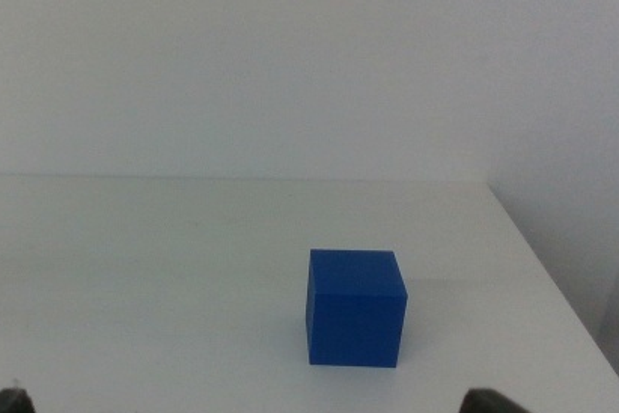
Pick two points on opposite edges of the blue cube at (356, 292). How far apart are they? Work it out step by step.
True size: about 6.6 cm
Opposite edges: (354, 365), (358, 251)
Apparent size = sqrt((358 - 354)^2 + (365 - 251)^2) = 114 px
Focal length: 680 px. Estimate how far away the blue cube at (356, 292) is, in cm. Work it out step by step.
Depth = focal length * true size / apparent size = 680 * 6.6 / 114 = 39.4 cm
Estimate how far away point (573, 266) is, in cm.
66.9
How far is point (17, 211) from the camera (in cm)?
57.1
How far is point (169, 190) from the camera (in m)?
0.613
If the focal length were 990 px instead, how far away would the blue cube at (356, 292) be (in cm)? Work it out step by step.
Depth = focal length * true size / apparent size = 990 * 6.6 / 114 = 57.3 cm
